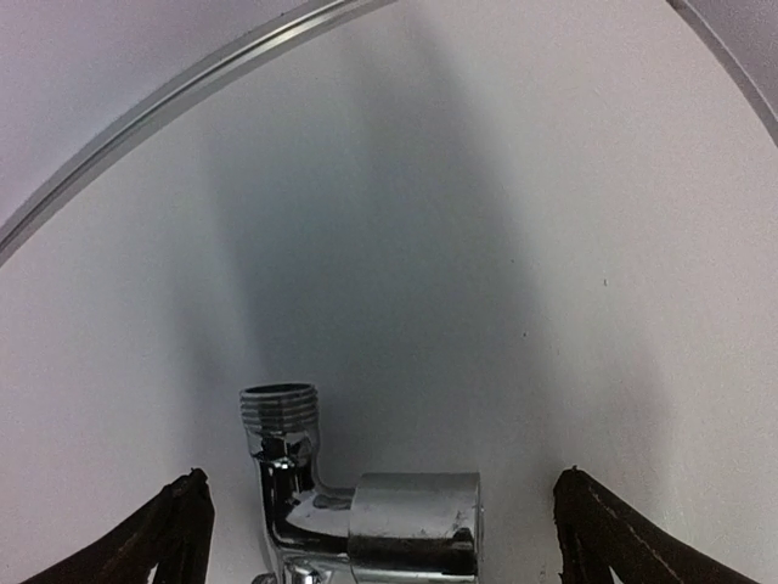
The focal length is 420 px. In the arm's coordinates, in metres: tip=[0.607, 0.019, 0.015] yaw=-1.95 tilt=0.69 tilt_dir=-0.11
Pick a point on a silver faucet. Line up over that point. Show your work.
Silver faucet: pixel (401, 528)
Where the gripper would land: (389, 502)
Gap right in the image ≈ 0.005 m
Gap up in the image ≈ -0.001 m
Image right, in the arm's axes = (cos(yaw), sin(yaw)) = (cos(-1.95), sin(-1.95)) = (-0.370, -0.929)
Image up, in the arm's axes = (-sin(yaw), cos(yaw)) = (0.929, -0.370)
Move = gap right × image right + gap up × image up = 0.005 × (-0.370, -0.929) + (-0.001) × (0.929, -0.370) = (-0.003, -0.004) m
Goal = tip + move = (0.607, 0.019) + (-0.003, -0.004) = (0.604, 0.015) m
Distance to move = √((-0.003)² + (-0.004)²) = 0.005 m
Already lined up (within 0.02 m)? 0.005 < 0.02, so yes
